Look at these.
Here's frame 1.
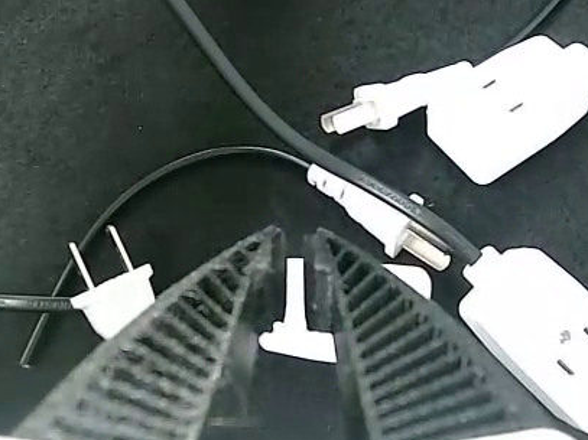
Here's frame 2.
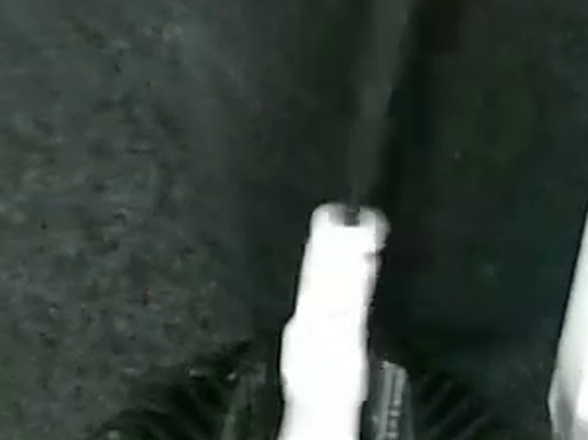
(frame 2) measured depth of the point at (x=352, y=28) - 102 millimeters
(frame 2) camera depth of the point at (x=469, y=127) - 106 millimeters
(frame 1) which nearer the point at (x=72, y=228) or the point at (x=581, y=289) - the point at (x=581, y=289)
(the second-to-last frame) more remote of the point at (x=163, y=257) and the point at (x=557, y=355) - the point at (x=163, y=257)
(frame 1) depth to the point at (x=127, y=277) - 206 millimeters
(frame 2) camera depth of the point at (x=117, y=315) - 124 millimeters
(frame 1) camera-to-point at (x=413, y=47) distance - 224 millimeters
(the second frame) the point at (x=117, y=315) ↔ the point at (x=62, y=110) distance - 30 millimeters
